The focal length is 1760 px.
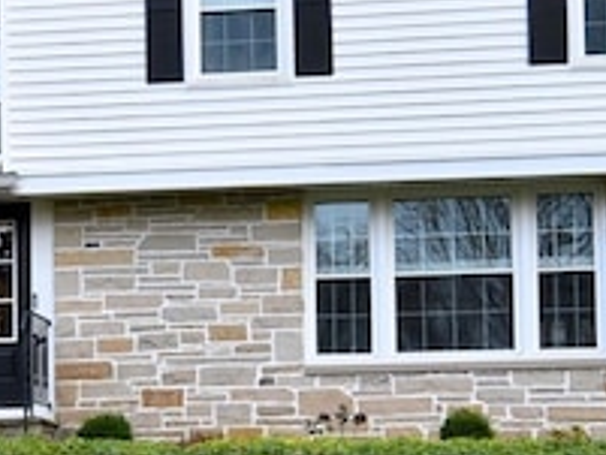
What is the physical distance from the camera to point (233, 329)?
15.6m

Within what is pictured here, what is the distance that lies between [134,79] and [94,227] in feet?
4.52

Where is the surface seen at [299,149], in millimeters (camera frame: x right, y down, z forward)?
(-29, -691, 15553)

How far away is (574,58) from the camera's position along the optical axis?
15.5m

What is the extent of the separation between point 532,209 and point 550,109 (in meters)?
0.90

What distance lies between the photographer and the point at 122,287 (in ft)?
51.7

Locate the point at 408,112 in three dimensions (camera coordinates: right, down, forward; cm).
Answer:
(93, -101, 1559)

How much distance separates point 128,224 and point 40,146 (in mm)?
1056

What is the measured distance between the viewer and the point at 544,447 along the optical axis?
41.9ft

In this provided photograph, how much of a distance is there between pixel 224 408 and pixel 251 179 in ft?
6.66

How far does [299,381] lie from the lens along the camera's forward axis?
1553 centimetres

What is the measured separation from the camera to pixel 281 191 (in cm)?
1570

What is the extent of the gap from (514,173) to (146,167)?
10.6 ft

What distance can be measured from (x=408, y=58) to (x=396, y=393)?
9.69 feet

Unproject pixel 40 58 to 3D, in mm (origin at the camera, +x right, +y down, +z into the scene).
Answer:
(-2386, -1536, 15909)

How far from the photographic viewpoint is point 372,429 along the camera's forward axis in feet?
50.5

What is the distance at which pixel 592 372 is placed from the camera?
50.5 ft

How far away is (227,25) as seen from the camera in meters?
15.8
